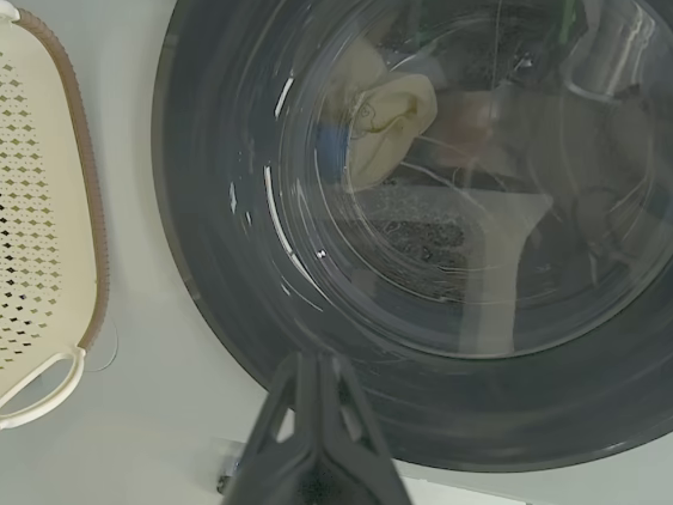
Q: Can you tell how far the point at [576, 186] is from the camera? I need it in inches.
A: 17.7 inches.
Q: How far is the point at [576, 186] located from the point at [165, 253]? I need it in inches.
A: 13.3 inches.
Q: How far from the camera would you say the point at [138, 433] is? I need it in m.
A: 0.580 metres.
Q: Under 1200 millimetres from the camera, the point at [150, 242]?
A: Yes.
